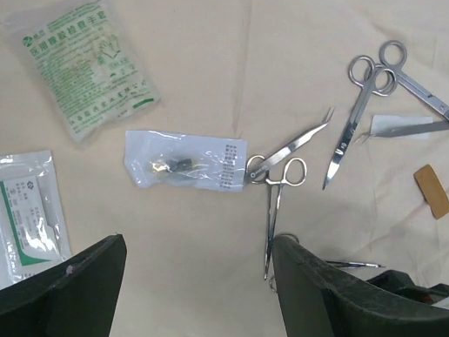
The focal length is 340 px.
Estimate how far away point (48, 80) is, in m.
0.277
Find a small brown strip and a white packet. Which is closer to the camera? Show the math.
Small brown strip: pixel (428, 182), depth: about 36.2 cm
White packet: pixel (70, 41), depth: about 27.2 cm
Compare the depths: 27.2 < 36.2
Closer to the camera: white packet
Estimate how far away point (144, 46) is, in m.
0.303
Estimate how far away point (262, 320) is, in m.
0.359
